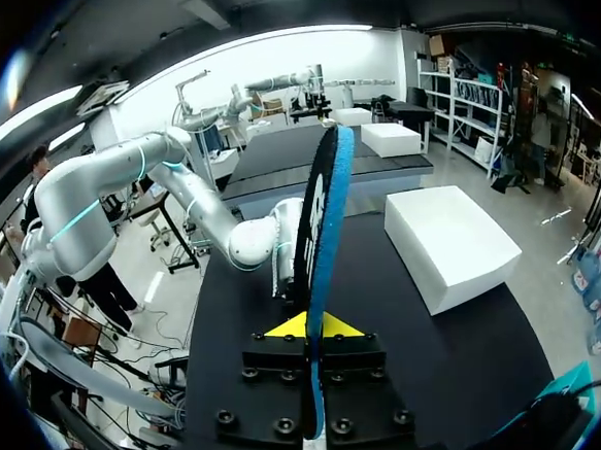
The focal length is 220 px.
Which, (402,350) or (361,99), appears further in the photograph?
(361,99)

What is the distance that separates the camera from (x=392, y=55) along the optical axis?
322.6 centimetres

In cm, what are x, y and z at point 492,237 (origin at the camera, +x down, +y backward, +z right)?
(2.8, -42.5, 52.9)

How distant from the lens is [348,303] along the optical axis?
21.38 inches

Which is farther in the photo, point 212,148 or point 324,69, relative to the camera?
point 324,69

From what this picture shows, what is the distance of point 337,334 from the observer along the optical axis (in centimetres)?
8.6

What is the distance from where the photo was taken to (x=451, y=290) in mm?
375

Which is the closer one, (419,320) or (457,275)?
(457,275)

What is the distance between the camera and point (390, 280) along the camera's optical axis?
57.0 centimetres

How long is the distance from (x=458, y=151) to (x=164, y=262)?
4914 mm

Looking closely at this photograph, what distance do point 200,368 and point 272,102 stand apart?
14.259 feet

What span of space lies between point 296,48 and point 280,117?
1.534m

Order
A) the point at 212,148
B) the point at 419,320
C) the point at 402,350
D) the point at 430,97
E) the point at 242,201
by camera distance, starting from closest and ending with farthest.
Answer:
the point at 402,350 → the point at 419,320 → the point at 242,201 → the point at 212,148 → the point at 430,97

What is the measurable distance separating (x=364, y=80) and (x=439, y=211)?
354.8 centimetres

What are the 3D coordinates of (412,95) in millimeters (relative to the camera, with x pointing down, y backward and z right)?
(-2601, -3280, 2146)

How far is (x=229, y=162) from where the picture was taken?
237.0cm

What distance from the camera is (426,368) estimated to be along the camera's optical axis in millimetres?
350

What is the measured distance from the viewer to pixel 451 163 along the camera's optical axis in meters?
2.762

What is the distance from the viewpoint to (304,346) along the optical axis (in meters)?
0.078

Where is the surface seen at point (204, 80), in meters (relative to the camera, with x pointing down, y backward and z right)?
(-2.905, -3.336, -1.974)

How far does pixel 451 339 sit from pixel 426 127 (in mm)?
3574

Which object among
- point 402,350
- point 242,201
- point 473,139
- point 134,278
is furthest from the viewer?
point 473,139

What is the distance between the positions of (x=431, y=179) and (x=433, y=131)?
7.341ft
